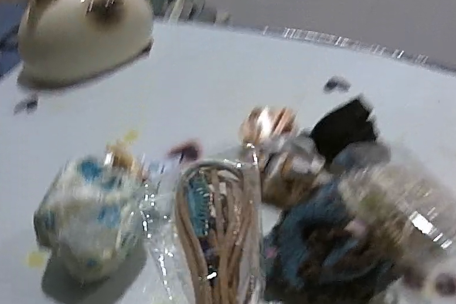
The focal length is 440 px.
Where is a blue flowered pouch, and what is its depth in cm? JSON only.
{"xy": [92, 224], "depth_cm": 27.4}
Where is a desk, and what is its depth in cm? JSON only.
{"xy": [452, 89], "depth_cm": 47.7}
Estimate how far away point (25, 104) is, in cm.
47.5
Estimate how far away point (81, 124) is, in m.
0.439
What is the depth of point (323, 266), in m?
0.260
